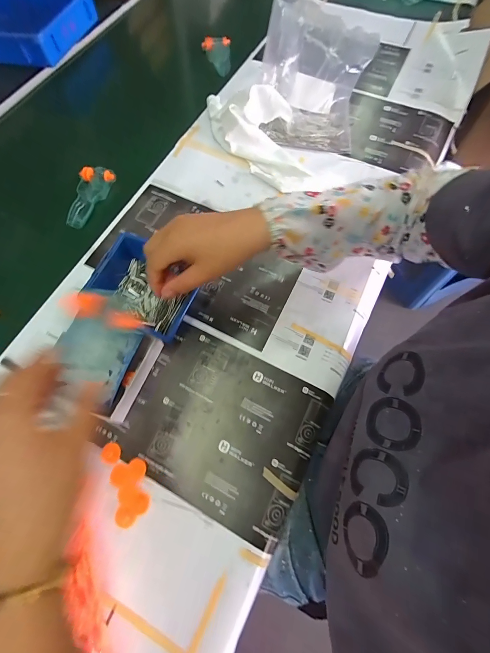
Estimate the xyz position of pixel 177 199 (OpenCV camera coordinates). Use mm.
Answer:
(-115, -213, 476)

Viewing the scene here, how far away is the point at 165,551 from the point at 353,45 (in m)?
0.820

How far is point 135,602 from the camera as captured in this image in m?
0.296

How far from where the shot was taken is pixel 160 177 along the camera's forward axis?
1.602 feet

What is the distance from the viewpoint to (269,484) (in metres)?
0.338

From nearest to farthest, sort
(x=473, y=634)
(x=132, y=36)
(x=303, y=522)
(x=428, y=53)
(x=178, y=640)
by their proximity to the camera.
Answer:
(x=473, y=634) → (x=178, y=640) → (x=303, y=522) → (x=428, y=53) → (x=132, y=36)

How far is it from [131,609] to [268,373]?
0.898 feet

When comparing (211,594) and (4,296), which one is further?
(4,296)

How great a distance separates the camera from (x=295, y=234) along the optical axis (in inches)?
11.48

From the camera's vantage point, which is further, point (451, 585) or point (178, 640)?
point (178, 640)

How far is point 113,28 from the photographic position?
0.763 m

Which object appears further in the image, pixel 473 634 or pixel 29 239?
pixel 29 239

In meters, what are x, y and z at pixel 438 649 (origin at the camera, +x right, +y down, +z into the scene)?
(0.090, 0.151, 0.154)

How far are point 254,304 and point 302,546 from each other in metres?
0.354

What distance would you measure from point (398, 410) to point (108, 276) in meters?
0.374

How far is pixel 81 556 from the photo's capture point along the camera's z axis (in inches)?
11.38

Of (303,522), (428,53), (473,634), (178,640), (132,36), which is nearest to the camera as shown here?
(473,634)

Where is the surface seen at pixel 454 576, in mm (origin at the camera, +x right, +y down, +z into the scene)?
(103, 124, 163)

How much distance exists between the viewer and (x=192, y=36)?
976 mm

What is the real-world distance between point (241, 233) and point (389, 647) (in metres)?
0.293

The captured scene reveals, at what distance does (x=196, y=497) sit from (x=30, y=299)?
0.667 meters

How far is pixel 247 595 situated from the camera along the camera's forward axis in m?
0.306

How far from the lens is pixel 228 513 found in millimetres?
327
